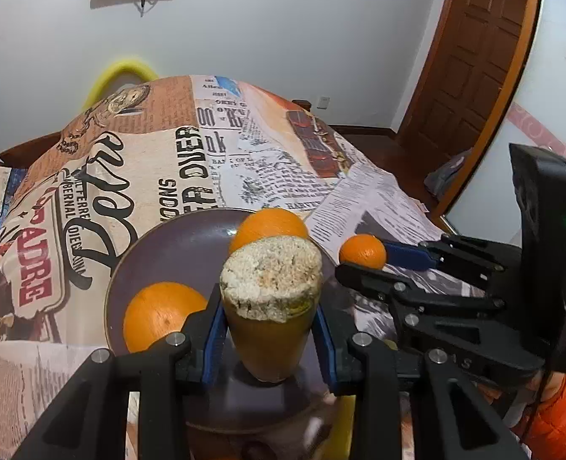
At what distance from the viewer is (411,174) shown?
177.7 centimetres

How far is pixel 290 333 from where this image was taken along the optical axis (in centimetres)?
9.3

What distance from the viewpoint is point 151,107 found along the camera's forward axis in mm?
389

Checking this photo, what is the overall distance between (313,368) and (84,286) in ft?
0.645

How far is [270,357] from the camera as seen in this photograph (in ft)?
0.342

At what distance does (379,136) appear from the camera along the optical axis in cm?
214.3

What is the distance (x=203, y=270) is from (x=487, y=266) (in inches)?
8.70

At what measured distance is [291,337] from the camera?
95 millimetres

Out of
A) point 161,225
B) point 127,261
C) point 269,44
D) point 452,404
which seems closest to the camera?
point 452,404

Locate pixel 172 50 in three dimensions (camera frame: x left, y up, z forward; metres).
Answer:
(0.537, 0.890, 0.968)

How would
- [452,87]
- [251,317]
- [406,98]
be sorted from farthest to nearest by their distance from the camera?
[406,98], [452,87], [251,317]

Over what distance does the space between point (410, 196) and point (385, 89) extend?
0.958m

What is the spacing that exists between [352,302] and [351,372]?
0.142 metres

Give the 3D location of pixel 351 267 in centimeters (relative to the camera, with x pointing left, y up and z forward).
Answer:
(-4.4, -2.4, 16.1)

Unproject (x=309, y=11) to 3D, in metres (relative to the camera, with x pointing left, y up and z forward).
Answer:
(-0.168, 1.242, 1.083)

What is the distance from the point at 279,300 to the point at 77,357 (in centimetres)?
17.0

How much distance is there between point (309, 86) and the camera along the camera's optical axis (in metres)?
1.496

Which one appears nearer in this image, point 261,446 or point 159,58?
point 261,446

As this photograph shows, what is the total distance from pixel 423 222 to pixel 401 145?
2065mm

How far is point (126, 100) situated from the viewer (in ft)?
1.299

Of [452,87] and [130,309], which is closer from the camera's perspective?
[130,309]

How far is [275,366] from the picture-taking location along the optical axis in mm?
112

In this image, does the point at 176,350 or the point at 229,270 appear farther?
the point at 229,270
